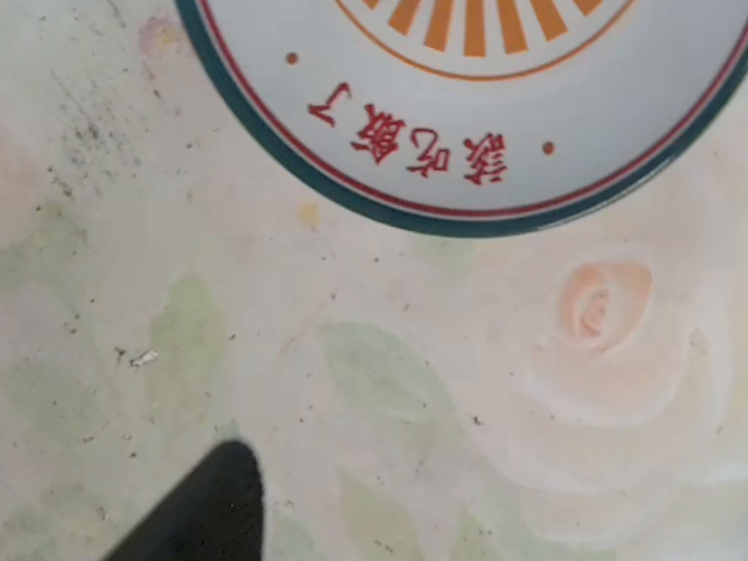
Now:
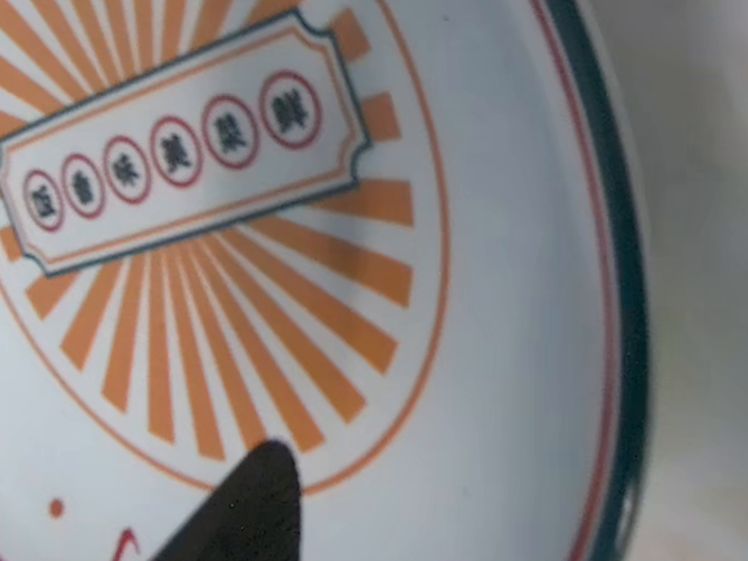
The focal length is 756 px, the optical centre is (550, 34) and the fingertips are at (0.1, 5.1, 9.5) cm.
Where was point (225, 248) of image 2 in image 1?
out of view
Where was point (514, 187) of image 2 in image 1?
out of view
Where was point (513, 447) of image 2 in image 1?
[657, 67]
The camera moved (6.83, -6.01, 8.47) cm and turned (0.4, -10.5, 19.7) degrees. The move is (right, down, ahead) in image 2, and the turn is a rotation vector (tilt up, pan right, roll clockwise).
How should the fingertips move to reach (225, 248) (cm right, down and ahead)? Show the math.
In image 1: out of view, so can't triangulate
Estimated depth ≈ 12.6 cm
Right of the camera ≈ -5.4 cm
Down from the camera ≈ 3.3 cm
Offset = (right, down, depth) - fingertips = (-5.4, 3.3, 12.6) - (0.1, 5.1, 9.5) = (-5.5, -1.8, 3.1) cm
Is that point where the fingertips would close? no
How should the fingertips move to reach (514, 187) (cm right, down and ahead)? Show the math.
In image 1: out of view, so can't triangulate
Estimated depth ≈ 10.1 cm
Right of the camera = (x - centre x) · depth / focal length = (514 - 550) · 10.1 / 756 = -0.5 cm
Down from the camera = (y - centre y) · depth / focal length = (187 - 34) · 10.1 / 756 = 2.0 cm
Offset = (right, down, depth) - fingertips = (-0.5, 2.0, 10.1) - (0.1, 5.1, 9.5) = (-0.6, -3.1, 0.6) cm
Is that point where the fingertips would close? no
